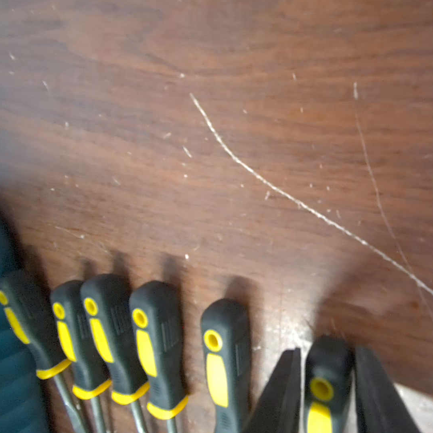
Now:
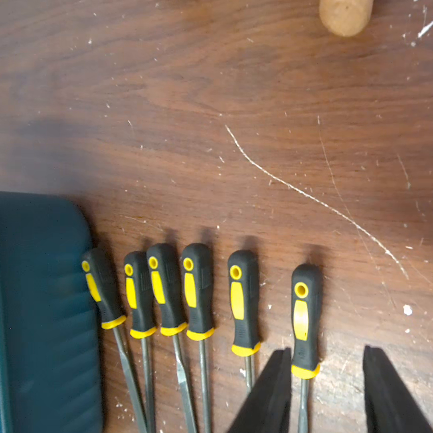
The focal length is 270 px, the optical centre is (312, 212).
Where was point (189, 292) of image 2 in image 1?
[145, 355]
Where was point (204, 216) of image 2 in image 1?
[165, 239]
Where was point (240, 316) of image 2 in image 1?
[222, 402]
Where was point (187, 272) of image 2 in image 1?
[139, 329]
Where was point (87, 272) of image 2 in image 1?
[5, 306]
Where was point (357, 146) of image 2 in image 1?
[430, 143]
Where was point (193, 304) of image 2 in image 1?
[152, 372]
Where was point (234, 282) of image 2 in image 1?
[211, 354]
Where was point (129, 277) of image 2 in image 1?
[61, 321]
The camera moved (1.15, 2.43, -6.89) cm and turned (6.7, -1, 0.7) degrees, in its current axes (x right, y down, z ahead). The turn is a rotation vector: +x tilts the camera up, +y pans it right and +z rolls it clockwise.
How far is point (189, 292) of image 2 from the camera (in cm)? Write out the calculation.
Match in image 1: (145, 355)
Lens distortion: small, but non-square pixels can throw off triangulation
Depth by eye ≈ 18.4 cm
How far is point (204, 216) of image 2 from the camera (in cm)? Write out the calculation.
Match in image 1: (165, 239)
Lens distortion: small
Without the rotation = (165, 239) rotated by (-6.7, 1, -0.7) degrees = (169, 273)
Parallax in y = 273 - 216 = 57 px
Pixels from centre = 273 - 212 = 61 px
Depth = (focal length × move down - pixels from centre × move ahead) / parallax = (270 × 2.43 - 61 × (-6.89)) / 57 = (656.1 - (-420.29)) / 57 = 1076.39 / 57 = 18.9 cm
